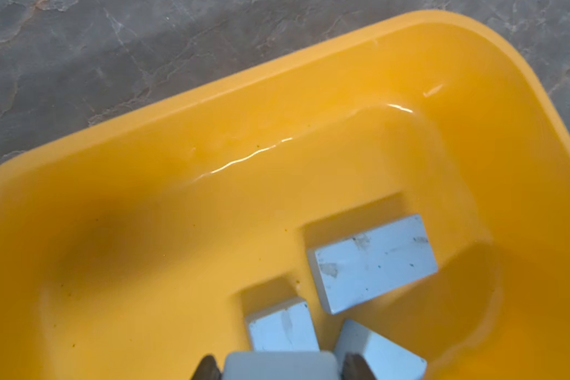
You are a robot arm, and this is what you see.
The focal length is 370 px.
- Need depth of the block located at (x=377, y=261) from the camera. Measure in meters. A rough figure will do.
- 0.18 m
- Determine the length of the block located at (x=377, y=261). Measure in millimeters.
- 62 mm
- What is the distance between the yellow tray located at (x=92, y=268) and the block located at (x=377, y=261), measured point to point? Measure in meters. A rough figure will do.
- 0.13 m
